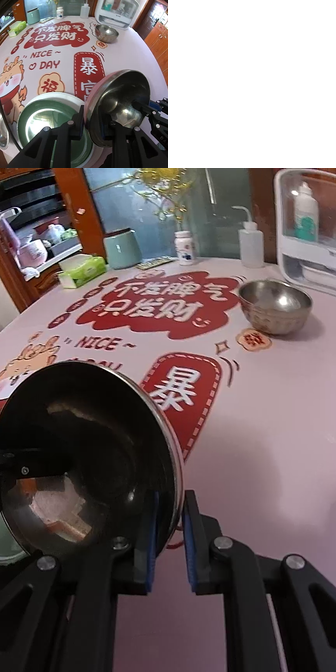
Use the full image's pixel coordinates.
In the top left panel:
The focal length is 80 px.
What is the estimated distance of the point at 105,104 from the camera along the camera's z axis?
0.140 m

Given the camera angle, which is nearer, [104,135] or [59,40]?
[104,135]

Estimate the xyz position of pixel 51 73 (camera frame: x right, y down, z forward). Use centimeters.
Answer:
(-10.2, -3.4, 23.0)

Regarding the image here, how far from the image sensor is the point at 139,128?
57 mm

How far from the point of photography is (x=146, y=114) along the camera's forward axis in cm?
9.5

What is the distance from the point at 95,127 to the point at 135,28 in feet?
11.570

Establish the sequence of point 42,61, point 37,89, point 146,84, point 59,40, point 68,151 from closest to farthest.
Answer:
point 68,151 → point 146,84 → point 37,89 → point 42,61 → point 59,40

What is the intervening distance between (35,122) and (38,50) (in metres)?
0.261

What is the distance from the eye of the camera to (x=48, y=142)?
5.1cm

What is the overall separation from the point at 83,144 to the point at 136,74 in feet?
0.560

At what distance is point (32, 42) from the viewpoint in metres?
0.288

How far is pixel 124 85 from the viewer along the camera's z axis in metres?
0.132

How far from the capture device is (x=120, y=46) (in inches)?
12.96

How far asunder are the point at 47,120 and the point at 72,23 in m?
0.506

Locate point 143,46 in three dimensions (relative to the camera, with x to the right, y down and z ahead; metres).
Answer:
(0.408, -0.276, 0.393)

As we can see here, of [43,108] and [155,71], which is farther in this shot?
[155,71]

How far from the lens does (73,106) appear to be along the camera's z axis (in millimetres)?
181
